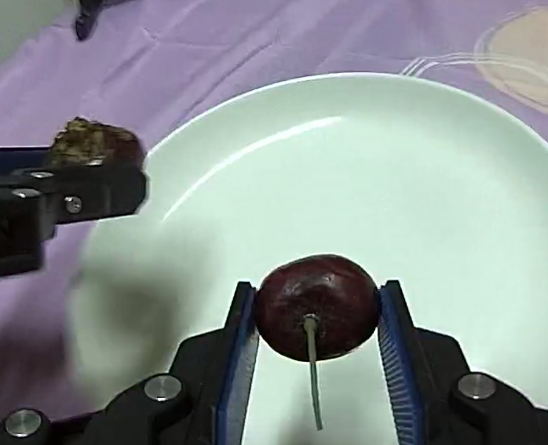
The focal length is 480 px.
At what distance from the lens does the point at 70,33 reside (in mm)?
533

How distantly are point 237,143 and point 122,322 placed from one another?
13.0 cm

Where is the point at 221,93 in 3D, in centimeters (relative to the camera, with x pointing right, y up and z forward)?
(-4.2, 9.9, 36.1)

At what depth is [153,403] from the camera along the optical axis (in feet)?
0.245

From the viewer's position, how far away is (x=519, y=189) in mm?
230

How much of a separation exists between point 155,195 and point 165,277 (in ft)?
0.164

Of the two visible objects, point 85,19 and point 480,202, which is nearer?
point 480,202

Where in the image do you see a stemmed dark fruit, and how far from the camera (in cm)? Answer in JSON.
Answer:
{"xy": [317, 318], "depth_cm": 11.3}

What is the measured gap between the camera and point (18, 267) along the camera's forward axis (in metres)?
0.110

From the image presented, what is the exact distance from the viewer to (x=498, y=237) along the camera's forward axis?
0.225m

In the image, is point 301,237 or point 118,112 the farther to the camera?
point 118,112

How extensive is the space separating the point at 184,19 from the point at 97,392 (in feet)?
1.320

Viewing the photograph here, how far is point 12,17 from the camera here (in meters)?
1.219

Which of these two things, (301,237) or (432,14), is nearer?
(301,237)

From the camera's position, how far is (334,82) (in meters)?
0.291

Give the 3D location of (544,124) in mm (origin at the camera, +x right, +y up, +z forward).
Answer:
(174, 61, 272)

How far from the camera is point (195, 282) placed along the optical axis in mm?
254

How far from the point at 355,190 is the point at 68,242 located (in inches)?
7.33
